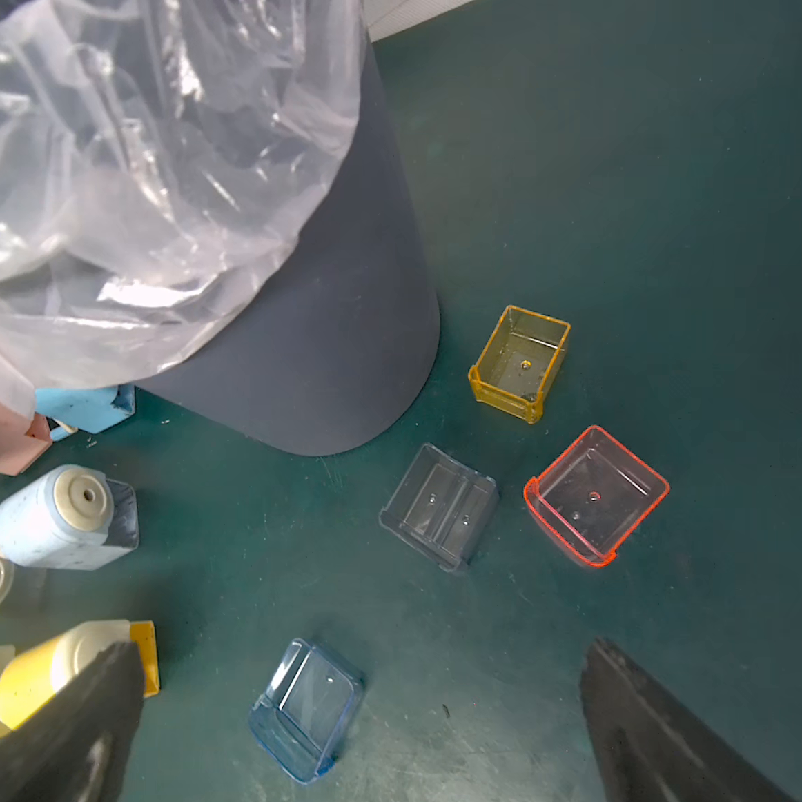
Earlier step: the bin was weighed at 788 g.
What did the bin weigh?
The bin weighed 788 g.

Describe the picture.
Small see-through plastic trays lie on a dark green surface beside a large grey bin with a clear plastic liner, with some bottle-like items at the left and dark gripper fingers at the bottom.

For my lab report, what is the width of the blue tray located at column 306, row 706? (in cm)
6.1 centimetres

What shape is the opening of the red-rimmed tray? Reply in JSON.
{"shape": "rectangular"}

Let me know the depth of the blue tray located at column 306, row 706. (in cm)
30.3 centimetres

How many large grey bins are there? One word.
One

